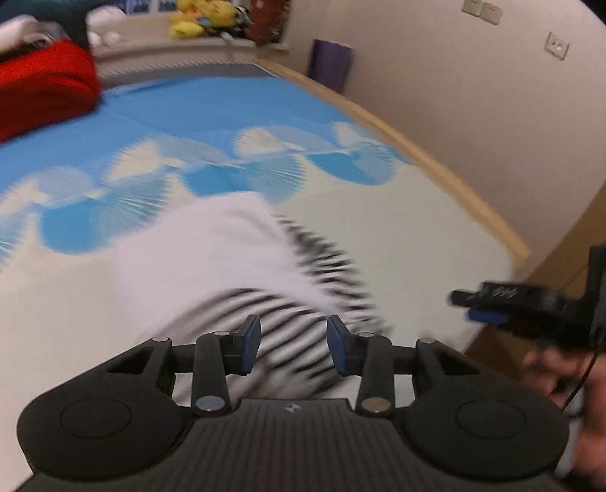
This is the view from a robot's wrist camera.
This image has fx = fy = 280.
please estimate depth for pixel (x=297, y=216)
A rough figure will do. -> about 0.48 metres
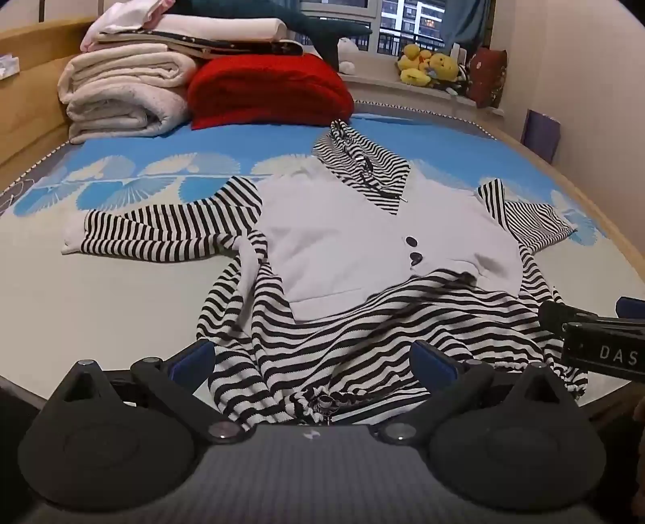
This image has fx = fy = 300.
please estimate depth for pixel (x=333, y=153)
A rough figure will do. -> about 0.69 metres
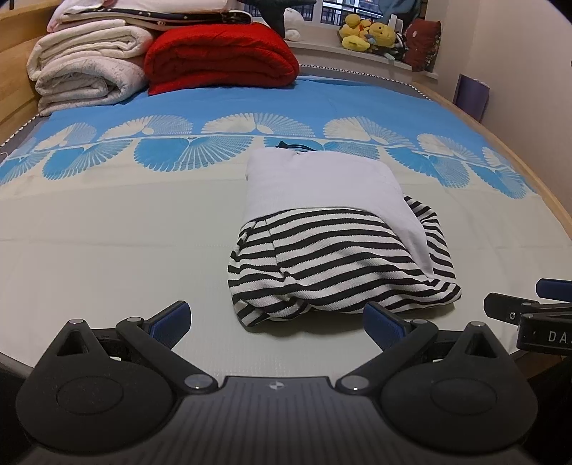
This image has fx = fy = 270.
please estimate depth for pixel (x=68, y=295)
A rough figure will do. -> about 0.26 metres
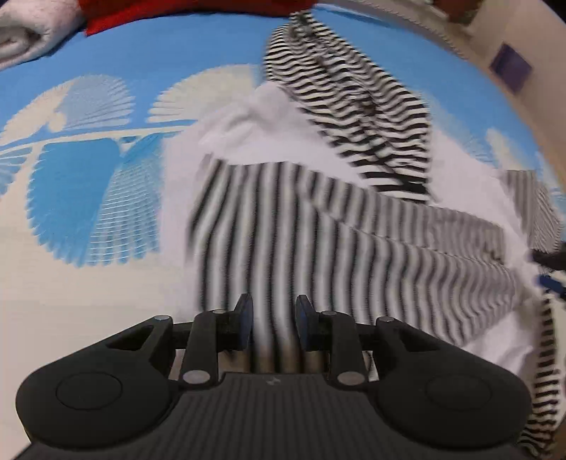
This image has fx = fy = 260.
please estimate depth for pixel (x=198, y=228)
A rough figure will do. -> about 0.20 metres
